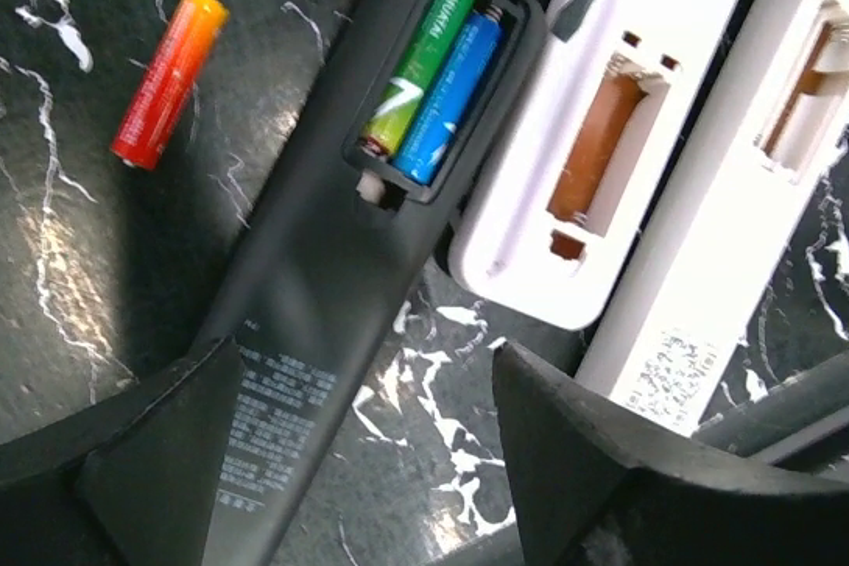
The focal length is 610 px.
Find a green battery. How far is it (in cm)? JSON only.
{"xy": [446, 17], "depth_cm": 14.5}
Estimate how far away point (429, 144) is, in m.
0.150
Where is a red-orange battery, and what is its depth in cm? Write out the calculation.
Position in the image: (200, 17)
Edges: (148, 69), (190, 89)
Size in pixels = √((190 − 148)² + (89 − 69)²) = 47 px
True size ≈ 1.0 cm
Distance from the camera = focal length × true size ÷ size in pixels = 610 × 1.0 ÷ 47 = 13.0 cm
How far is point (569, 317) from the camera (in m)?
0.174
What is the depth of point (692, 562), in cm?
6.0
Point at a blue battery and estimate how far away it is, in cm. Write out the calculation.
Position in the image: (427, 139)
Edges: (409, 176), (495, 9)
Size in pixels = √((495 − 409)² + (176 − 9)²) = 188 px
True size ≈ 4.6 cm
Distance from the camera = focal length × true size ÷ size in pixels = 610 × 4.6 ÷ 188 = 14.9 cm
